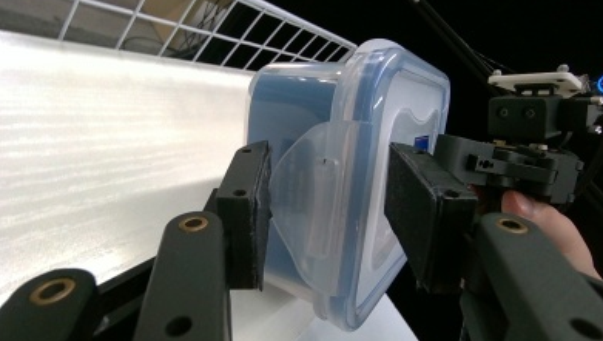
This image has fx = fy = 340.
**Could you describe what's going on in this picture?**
Black gripper jaws are positioned on either side of a clear plastic box with a lid, which looks bluish. Another dark mechanical device is on the right, with part of a person's hand beside it. A pale surface and a white wire grid fill the left side, while the background on the right is mostly black.

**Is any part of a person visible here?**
Yes, part of a hand.

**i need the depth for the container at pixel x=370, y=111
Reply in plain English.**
Depth: 9.9 centimetres.

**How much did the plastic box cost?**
The photo can't tell me that.

